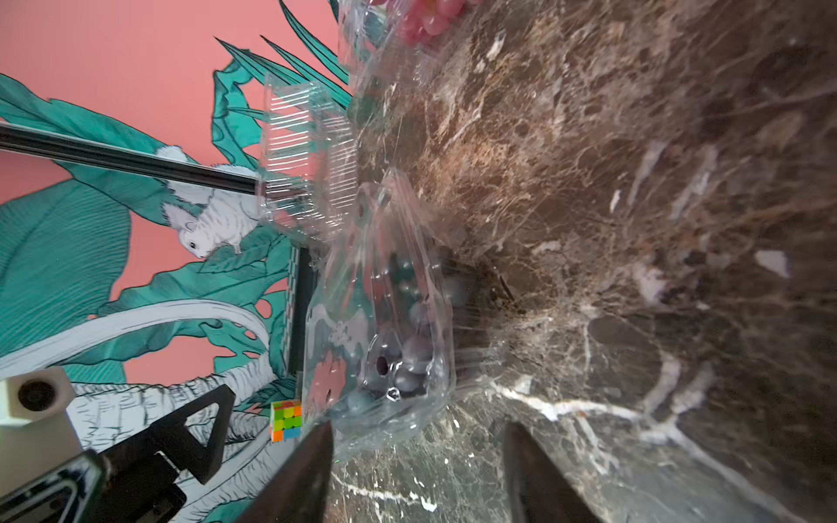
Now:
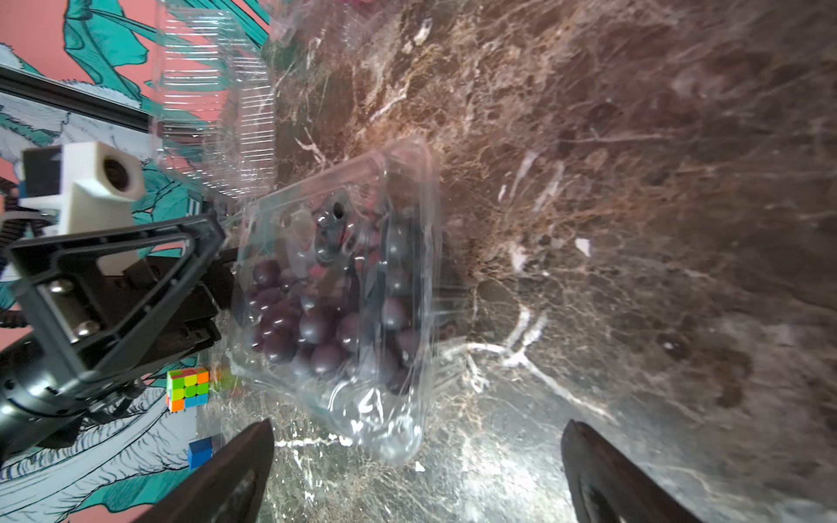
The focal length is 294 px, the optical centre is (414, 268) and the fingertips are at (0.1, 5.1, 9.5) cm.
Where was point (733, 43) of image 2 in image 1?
out of view
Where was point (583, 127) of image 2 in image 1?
[745, 90]
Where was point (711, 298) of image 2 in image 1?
out of view
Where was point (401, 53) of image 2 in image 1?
[473, 74]
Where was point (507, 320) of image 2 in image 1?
[640, 374]
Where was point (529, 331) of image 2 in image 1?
[683, 392]
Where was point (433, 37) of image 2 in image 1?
[507, 47]
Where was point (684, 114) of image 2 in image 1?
out of view
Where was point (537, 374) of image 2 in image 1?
[706, 461]
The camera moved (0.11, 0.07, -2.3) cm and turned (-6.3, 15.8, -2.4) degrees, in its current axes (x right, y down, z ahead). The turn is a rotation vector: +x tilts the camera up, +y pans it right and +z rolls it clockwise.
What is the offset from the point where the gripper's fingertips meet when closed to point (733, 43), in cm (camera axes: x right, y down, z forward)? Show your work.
Match in image 1: out of view, so can't triangulate
Estimated depth ≈ 10.5 cm
Right of the camera ≈ 11.4 cm
Down from the camera ≈ -7.5 cm
Offset = (right, down, depth) − fingertips = (11.4, -7.5, 10.5) − (0.1, 5.1, 9.5) = (11.3, -12.6, 1.0) cm
Would closing now pinch that exact spot? no
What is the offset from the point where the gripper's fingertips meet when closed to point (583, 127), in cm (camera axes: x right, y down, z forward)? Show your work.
Match in image 1: (745, 90)
Lens distortion: small
Without the rotation = (745, 90) rotated by (6.3, -15.8, 2.4) degrees = (621, 100)
Parallax in x = 621 − 583 = 38 px
Pixels from centre = 621 − 414 = 207 px
Depth = (focal length × move right − pixels from centre × move ahead) / parallax = (294 × 0.11 − 207 × (-2.3)) / 38 = (32.34 − (-476.1)) / 38 = 508.44 / 38 = 13.4 cm
Right of the camera ≈ 7.7 cm
Down from the camera ≈ -6.0 cm
Offset = (right, down, depth) − fingertips = (7.7, -6.0, 13.4) − (0.1, 5.1, 9.5) = (7.6, -11.1, 3.9) cm
Would closing now pinch that exact spot? no
